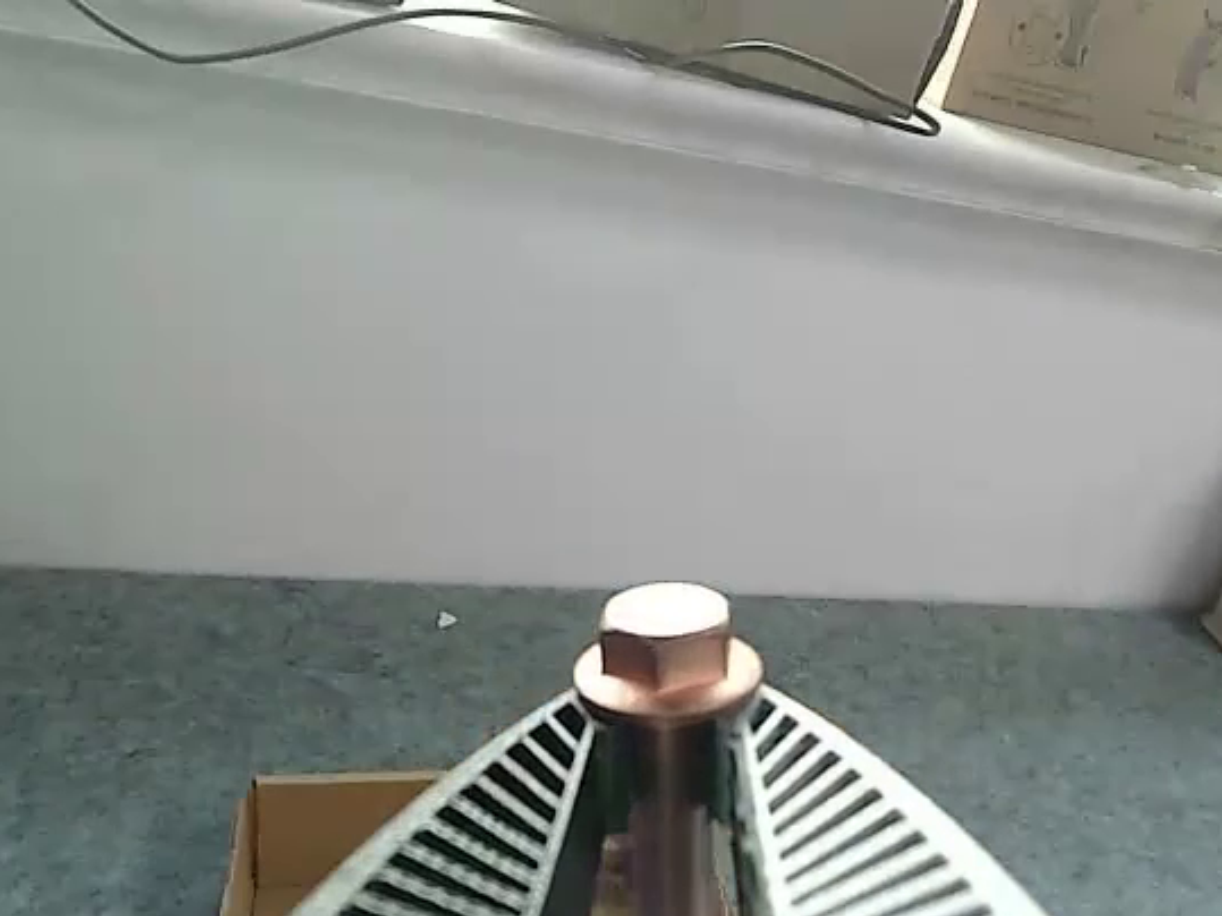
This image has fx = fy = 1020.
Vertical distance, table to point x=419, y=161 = 20.8 centimeters.
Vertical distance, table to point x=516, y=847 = 24.2 centimeters.
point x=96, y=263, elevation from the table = 14.8 centimeters.
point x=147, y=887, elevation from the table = 0.0 centimeters.
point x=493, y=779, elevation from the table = 23.8 centimeters.
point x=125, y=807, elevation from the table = 0.0 centimeters.
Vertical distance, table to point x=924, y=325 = 16.9 centimeters.
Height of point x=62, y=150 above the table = 19.1 centimeters.
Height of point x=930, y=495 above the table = 7.2 centimeters.
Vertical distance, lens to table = 32.1 centimeters.
